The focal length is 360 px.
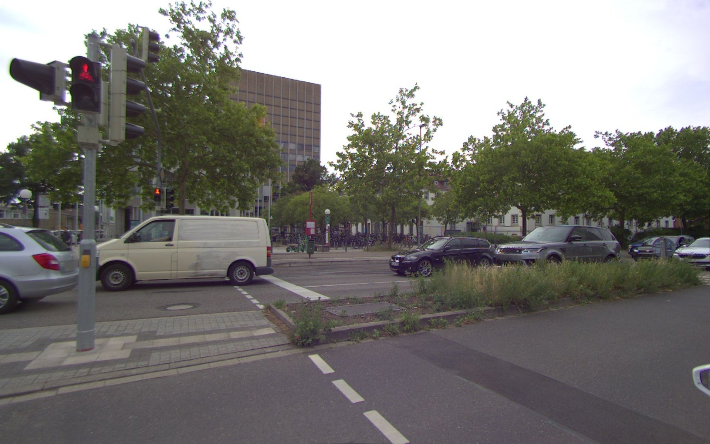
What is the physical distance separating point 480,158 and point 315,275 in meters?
21.0

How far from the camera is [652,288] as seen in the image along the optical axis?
9398 millimetres

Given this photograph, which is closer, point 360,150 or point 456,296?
point 456,296

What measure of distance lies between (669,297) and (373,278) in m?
7.79

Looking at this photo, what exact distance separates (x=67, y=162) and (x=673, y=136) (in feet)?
200

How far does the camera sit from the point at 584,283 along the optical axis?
8194 millimetres

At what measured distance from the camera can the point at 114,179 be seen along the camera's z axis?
21127 mm

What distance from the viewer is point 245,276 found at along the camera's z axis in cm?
1032

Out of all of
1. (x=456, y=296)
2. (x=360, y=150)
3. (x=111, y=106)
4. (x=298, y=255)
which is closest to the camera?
(x=111, y=106)

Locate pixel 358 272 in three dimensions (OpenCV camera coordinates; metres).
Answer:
(0.03, 1.81, 14.49)

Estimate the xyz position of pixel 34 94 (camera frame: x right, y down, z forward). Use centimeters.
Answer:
(-366, -141, 412)

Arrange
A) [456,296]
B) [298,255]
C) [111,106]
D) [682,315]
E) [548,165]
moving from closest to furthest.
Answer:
[111,106]
[456,296]
[682,315]
[298,255]
[548,165]

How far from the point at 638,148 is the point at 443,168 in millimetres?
24487

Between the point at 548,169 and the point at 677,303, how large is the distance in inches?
868

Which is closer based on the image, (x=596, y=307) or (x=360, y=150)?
(x=596, y=307)

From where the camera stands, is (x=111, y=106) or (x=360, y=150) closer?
(x=111, y=106)

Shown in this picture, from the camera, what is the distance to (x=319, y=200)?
118ft

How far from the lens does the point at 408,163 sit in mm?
24124

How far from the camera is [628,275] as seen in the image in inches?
358

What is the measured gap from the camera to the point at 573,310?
22.9 feet

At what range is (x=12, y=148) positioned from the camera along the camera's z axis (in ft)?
206

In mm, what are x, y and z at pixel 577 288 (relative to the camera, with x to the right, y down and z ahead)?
(4771, 1327, 7911)

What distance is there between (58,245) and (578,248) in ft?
44.5
